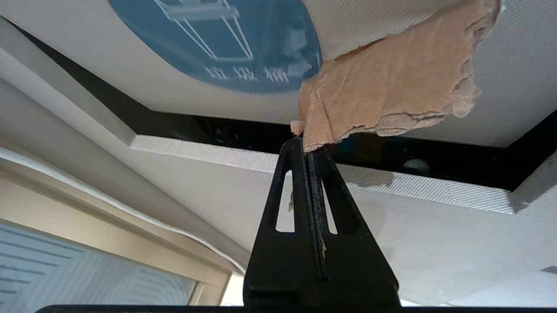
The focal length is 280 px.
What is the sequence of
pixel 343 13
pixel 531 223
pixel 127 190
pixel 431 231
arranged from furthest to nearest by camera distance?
pixel 127 190, pixel 431 231, pixel 531 223, pixel 343 13

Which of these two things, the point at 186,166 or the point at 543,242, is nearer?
the point at 543,242

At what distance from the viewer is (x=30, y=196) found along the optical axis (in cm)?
29.1

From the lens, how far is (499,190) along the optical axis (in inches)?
6.09

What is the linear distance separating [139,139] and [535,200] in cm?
28.4

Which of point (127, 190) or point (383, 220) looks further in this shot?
point (127, 190)

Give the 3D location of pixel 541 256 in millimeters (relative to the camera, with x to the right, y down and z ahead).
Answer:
(181, 67, 194)

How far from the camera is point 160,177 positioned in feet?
1.051

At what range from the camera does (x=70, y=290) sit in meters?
0.377

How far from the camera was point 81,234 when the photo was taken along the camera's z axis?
35.4cm

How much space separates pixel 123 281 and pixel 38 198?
0.224m

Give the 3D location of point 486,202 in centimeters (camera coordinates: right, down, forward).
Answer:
(11.7, 2.4, 15.8)

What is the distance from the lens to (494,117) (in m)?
0.126

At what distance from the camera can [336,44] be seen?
4.42 inches

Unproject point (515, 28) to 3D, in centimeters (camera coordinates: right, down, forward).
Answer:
(7.5, -4.2, 8.9)

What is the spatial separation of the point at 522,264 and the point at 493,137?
15.0 cm

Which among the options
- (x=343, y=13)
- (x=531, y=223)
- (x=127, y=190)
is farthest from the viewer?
(x=127, y=190)

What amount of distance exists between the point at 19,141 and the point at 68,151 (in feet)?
0.122

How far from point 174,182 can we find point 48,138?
12.1 cm

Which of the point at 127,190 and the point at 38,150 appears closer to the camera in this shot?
the point at 38,150

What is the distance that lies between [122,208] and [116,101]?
5.14 inches

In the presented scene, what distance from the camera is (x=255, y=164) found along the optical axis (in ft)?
0.718

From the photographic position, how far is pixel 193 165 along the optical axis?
0.827 ft
